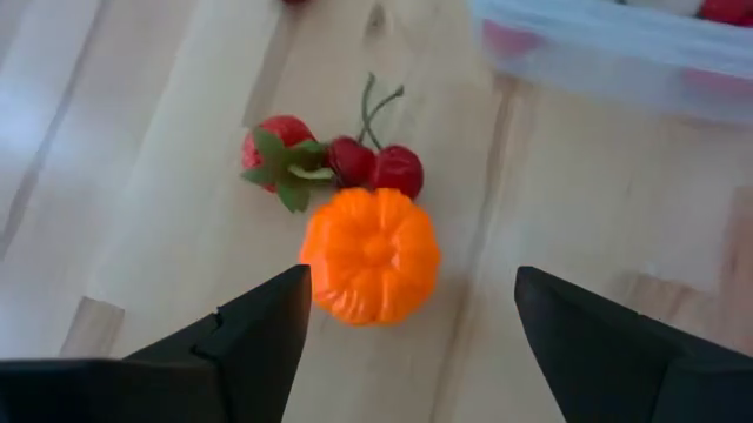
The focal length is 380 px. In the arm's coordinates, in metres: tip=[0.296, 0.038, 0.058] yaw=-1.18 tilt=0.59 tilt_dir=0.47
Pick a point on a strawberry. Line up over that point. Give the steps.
Strawberry: at (277, 146)
Where the gripper would land: (412, 285)
Error right in the picture: about -0.049 m
Error up in the picture: about 0.052 m
Picture right, in the arm's axes = (cos(yaw), sin(yaw)) = (cos(-1.18), sin(-1.18)) = (0.381, -0.925)
Picture up, in the arm's axes = (-sin(yaw), cos(yaw)) = (0.925, 0.381)
Move = error right * picture right + error up * picture up = -0.049 * (0.381, -0.925) + 0.052 * (0.925, 0.381) = (0.029, 0.065) m
Goal = tip + move = (0.296, 0.038) + (0.029, 0.065) = (0.325, 0.103) m
Length of the move = sqrt(0.029^2 + 0.065^2) = 0.071 m
Lined up before the move (within 0.02 m)? 0.071 >= 0.02, so no
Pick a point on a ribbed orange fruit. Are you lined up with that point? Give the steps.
Ribbed orange fruit: at (371, 257)
Where the gripper would land: (412, 285)
Error right in the picture: about -0.013 m
Error up in the picture: about 0.010 m
Picture right, in the arm's axes = (cos(yaw), sin(yaw)) = (cos(-1.18), sin(-1.18)) = (0.381, -0.925)
Picture up, in the arm's axes = (-sin(yaw), cos(yaw)) = (0.925, 0.381)
Move = error right * picture right + error up * picture up = -0.013 * (0.381, -0.925) + 0.010 * (0.925, 0.381) = (0.004, 0.016) m
Goal = tip + move = (0.296, 0.038) + (0.004, 0.016) = (0.300, 0.054) m
Length of the move = sqrt(0.004^2 + 0.016^2) = 0.016 m
Lined up (within 0.02 m)? 0.016 < 0.02, so yes
